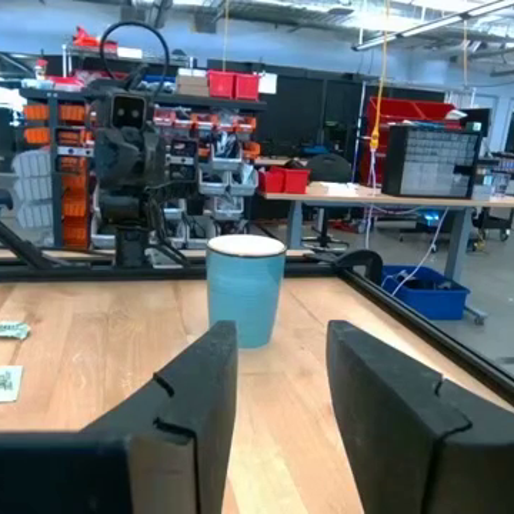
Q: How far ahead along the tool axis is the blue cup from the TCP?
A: 37.1 centimeters
